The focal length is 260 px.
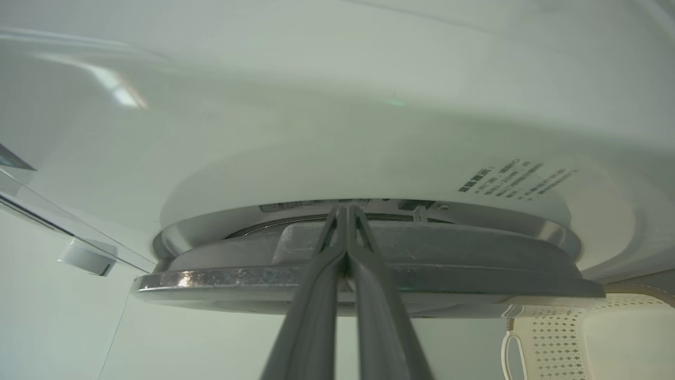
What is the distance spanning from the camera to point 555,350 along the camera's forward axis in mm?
410

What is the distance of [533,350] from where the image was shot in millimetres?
421

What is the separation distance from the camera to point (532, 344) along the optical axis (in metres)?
0.421
